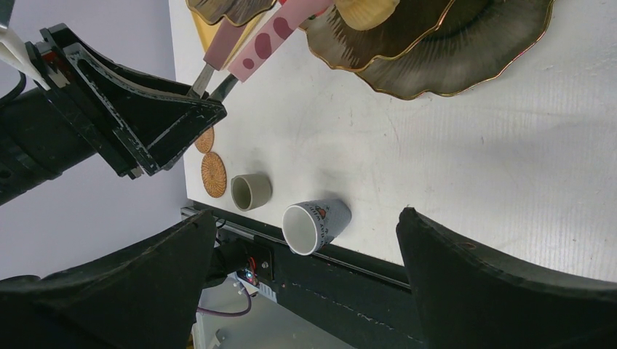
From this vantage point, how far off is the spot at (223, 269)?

63.7 cm

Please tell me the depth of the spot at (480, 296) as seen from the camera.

7.8 cm

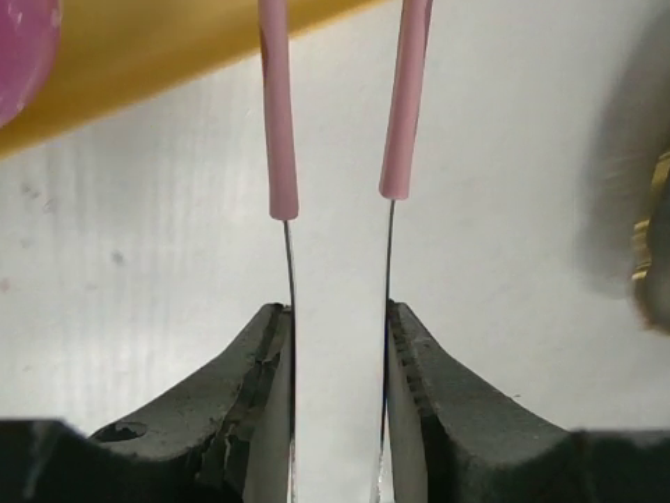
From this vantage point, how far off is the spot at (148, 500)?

4.8 cm

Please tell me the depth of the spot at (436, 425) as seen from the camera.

7.5 cm

